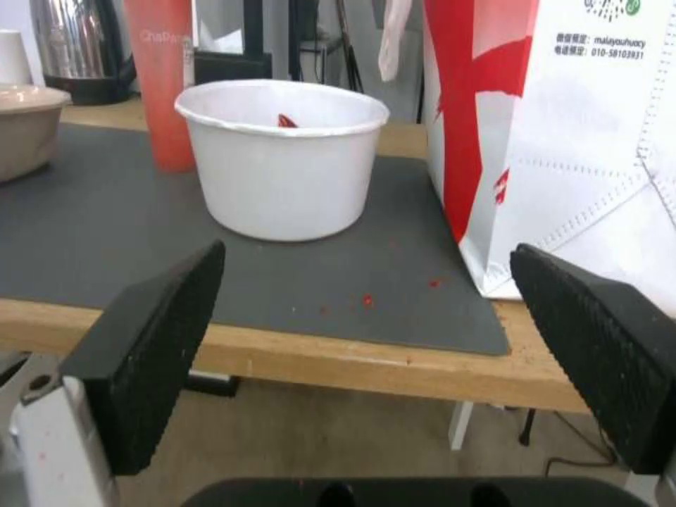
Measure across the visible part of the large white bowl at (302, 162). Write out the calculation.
True size ≈ 18.2 cm
Endpoints: (194, 152), (371, 169)
Apparent size = sqrt((371 - 194)^2 + (169 - 152)^2) = 178 px
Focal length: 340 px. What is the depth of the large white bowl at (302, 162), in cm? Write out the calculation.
Depth = focal length * true size / apparent size = 340 * 18.2 / 178 = 34.8 cm
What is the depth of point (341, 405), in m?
1.277
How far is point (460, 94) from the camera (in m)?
0.303
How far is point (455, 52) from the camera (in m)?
0.303
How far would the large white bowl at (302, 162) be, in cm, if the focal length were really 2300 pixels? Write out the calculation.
Depth = focal length * true size / apparent size = 2300 * 18.2 / 178 = 235.2 cm
